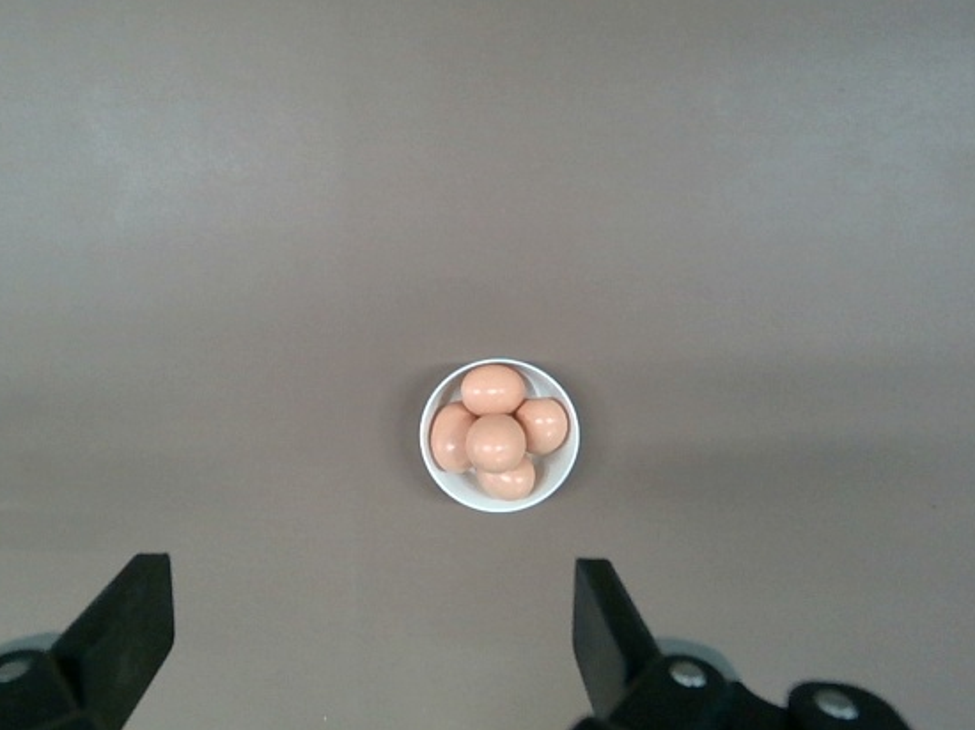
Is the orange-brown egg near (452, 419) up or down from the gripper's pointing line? down
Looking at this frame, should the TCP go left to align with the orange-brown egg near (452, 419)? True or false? false
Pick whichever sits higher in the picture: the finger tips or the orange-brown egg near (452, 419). the orange-brown egg near (452, 419)
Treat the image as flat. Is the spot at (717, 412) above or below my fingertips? above
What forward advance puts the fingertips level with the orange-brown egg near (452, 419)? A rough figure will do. 36 centimetres
